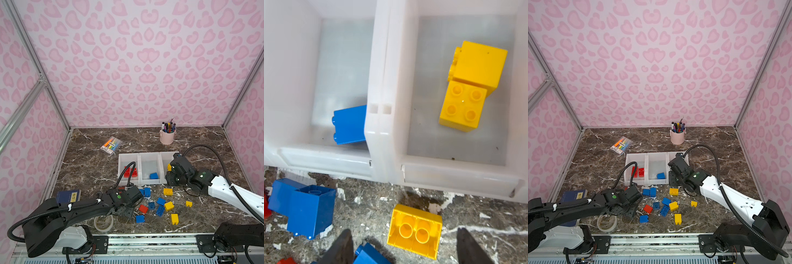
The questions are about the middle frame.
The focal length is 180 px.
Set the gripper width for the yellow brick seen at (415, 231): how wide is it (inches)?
Somewhere near 2 in.
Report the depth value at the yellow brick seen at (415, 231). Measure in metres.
I'd estimate 0.17 m.
